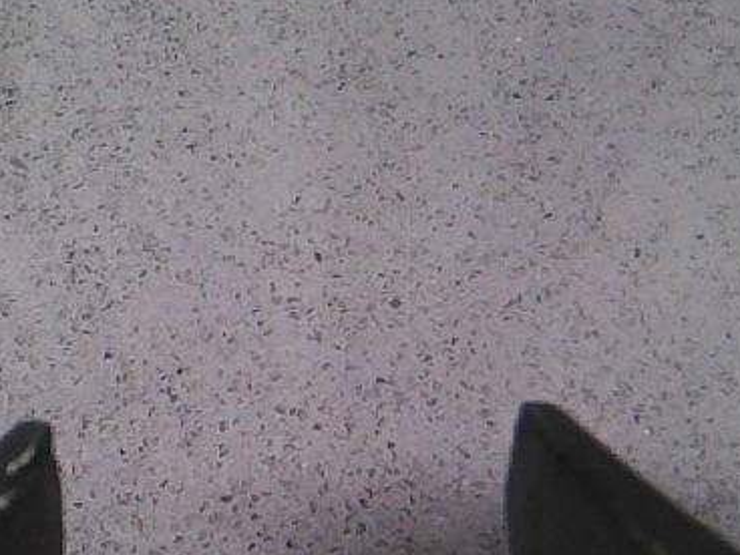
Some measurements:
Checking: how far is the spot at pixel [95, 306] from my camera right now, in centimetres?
about 27.8cm
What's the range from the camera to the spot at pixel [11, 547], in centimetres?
about 9.1cm
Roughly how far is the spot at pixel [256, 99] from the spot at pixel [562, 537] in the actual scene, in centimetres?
about 23.9cm
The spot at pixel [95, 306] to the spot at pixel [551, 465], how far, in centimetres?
about 20.1cm
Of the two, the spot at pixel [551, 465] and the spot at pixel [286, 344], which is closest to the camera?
the spot at pixel [551, 465]
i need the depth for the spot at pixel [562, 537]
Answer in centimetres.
about 10.0cm
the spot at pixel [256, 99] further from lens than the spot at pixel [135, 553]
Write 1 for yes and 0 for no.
1
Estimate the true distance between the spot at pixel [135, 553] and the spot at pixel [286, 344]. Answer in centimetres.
about 6.7cm
